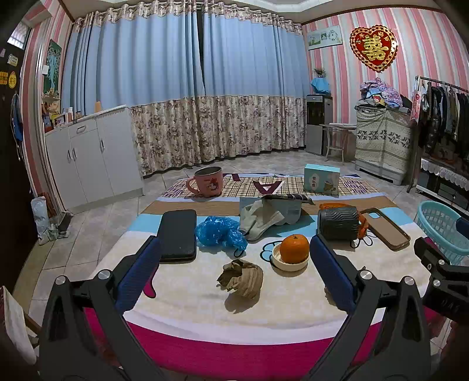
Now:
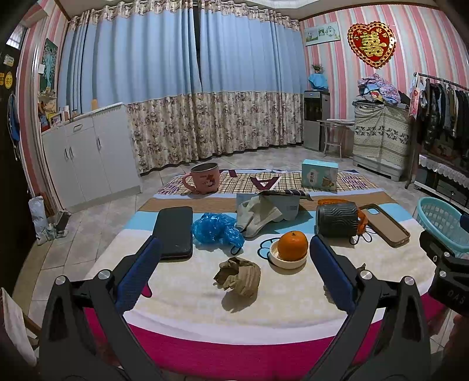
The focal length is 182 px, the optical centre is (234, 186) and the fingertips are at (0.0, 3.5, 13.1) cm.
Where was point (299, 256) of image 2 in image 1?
[300, 259]
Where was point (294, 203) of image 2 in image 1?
[296, 207]
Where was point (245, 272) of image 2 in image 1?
[248, 274]
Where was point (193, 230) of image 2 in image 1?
[196, 233]
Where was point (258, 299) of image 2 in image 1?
[260, 300]
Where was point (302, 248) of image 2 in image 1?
[304, 251]
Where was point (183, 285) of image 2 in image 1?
[185, 286]
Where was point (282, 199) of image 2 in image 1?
[285, 203]
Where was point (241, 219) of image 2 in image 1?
[244, 222]
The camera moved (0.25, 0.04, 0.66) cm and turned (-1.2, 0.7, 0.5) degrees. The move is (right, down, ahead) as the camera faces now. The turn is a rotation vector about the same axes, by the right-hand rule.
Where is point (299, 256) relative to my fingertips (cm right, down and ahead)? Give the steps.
Same point in image 1: (300, 259)
Lens distortion: too large to triangulate
Depth ≈ 23.8 cm
Right of the camera ≈ 9.4 cm
Down from the camera ≈ 10.2 cm
From the fingertips = (right, down, depth) - fingertips = (9.4, 10.2, 23.8) - (0.0, 3.5, 13.1) = (9.4, 6.7, 10.7) cm
Would the fingertips close on that exact spot? no
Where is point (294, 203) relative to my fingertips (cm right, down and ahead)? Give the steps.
Same point in image 1: (296, 207)
Lens distortion: small
Without the rotation = (296, 207) rotated by (1.2, -0.7, -0.5) degrees = (294, 203)
Parallax in x = 294 - 294 = 0 px, too small to triangulate
Depth ≈ 36.0 cm
Right of the camera ≈ 12.5 cm
Down from the camera ≈ 3.6 cm
From the fingertips = (right, down, depth) - fingertips = (12.5, 3.6, 36.0) - (0.0, 3.5, 13.1) = (12.5, 0.1, 22.9) cm
Would the fingertips close on that exact spot? no
